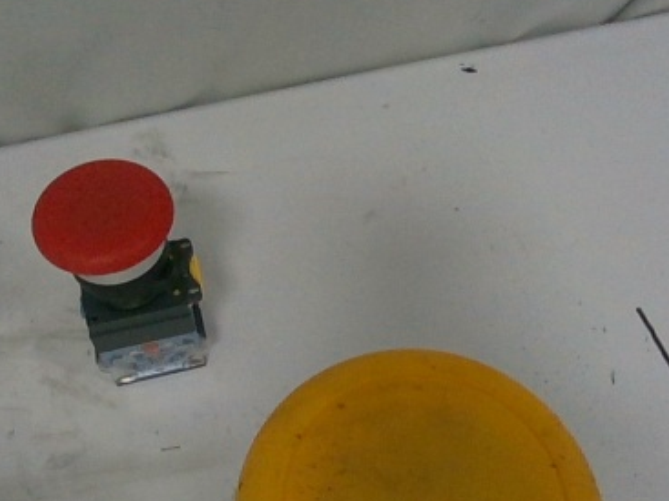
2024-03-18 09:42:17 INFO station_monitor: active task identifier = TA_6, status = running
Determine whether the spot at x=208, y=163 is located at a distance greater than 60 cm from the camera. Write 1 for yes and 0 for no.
0
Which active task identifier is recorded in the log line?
TA_6
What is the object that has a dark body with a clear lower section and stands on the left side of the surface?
It is a push-button switch.
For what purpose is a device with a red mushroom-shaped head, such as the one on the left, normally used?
Stopping a machine, often in an emergency.
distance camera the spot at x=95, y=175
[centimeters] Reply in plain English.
Close to 20.3 cm.
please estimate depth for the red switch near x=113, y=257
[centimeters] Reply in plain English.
I'd estimate 19.2 cm.
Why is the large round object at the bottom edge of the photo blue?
It is yellow, not blue.
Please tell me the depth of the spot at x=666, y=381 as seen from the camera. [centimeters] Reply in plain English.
Roughly 25.2 cm from the viewpoint.
